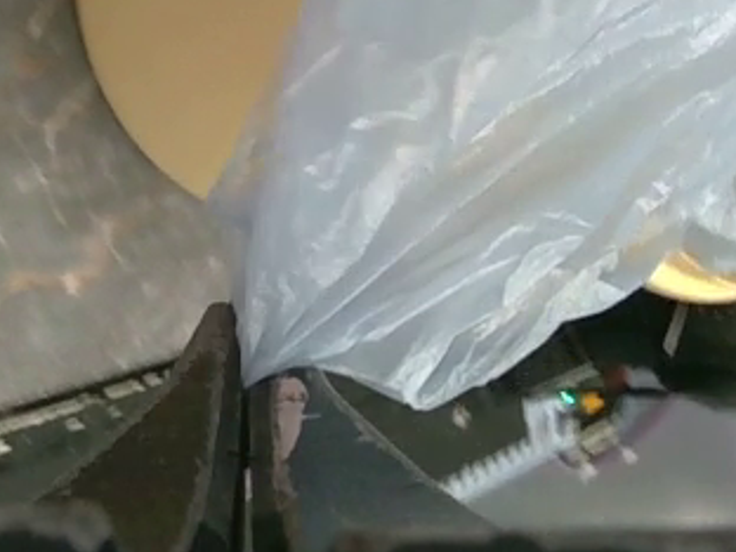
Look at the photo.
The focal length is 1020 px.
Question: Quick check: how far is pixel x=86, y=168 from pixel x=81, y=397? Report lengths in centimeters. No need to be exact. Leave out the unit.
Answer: 10

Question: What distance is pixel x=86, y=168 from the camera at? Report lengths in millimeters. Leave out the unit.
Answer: 417

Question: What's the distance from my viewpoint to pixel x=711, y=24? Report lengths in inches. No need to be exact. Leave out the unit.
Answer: 7

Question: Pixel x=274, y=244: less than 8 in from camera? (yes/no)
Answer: Yes

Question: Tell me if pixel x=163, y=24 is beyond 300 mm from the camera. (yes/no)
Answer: Yes

